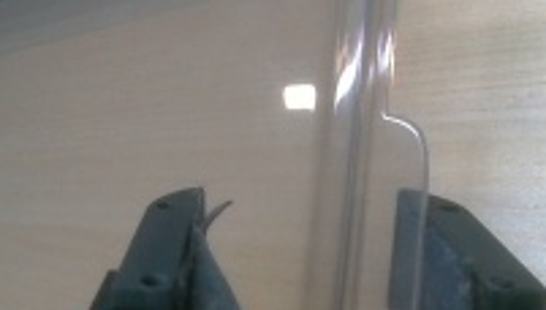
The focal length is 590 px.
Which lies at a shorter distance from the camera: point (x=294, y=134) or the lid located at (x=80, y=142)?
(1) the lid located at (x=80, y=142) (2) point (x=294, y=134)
2
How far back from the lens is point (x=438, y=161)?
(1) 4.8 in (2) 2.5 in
1
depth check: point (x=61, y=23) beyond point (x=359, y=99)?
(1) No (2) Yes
2
